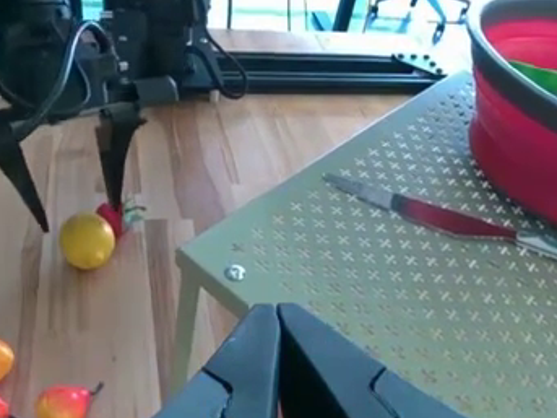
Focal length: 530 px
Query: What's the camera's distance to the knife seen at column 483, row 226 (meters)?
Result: 0.305 m
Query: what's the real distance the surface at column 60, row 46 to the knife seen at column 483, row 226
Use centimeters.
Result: 28.5 cm
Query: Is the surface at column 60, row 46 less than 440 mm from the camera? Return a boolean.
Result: true
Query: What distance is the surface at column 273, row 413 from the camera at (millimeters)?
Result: 64 mm
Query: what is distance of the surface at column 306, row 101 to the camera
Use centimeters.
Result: 67.9 cm
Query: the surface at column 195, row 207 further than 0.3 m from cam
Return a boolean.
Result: true
